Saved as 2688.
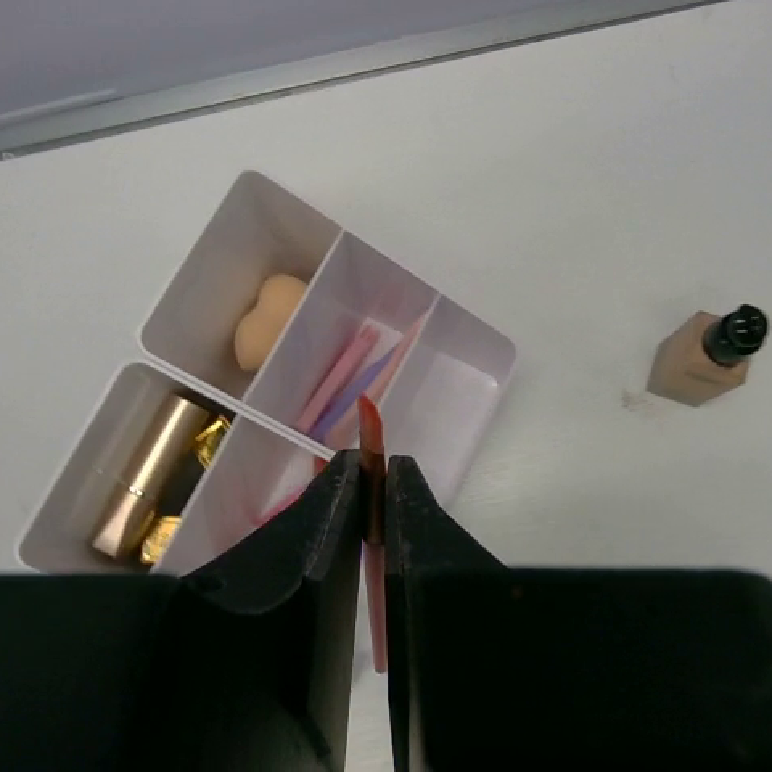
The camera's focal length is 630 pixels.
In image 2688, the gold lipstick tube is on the left.
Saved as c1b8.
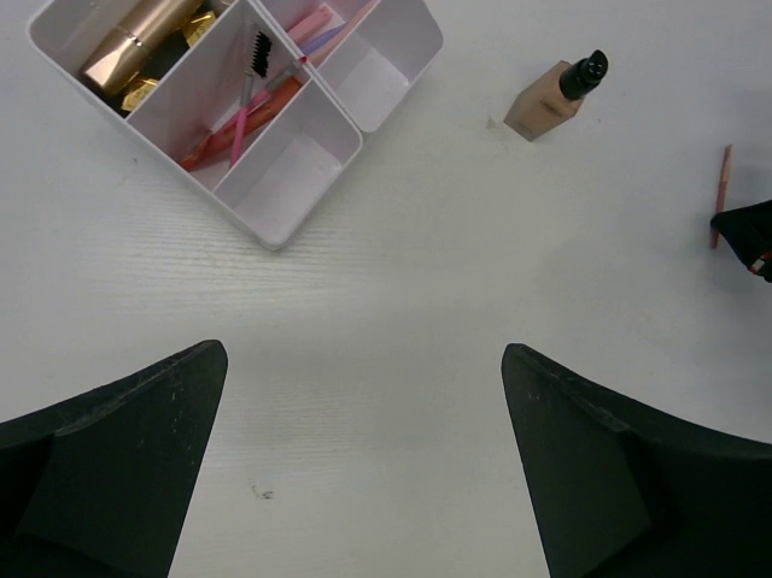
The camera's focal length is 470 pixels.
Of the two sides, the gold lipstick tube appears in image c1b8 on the left.
